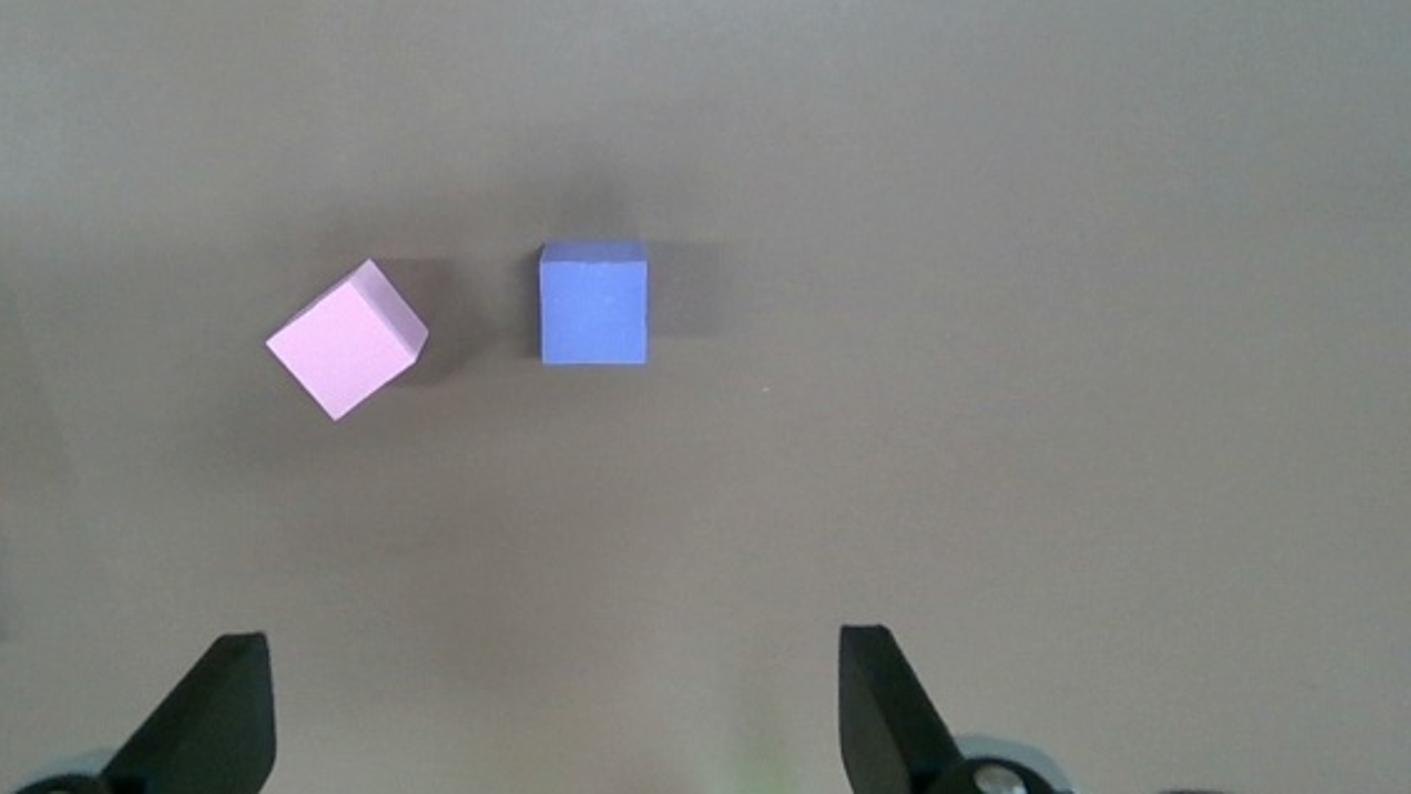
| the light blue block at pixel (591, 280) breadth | 5.9 cm |
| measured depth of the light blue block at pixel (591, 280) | 53.9 cm |
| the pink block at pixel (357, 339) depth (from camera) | 54.0 cm |
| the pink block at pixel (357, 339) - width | 7.3 cm |
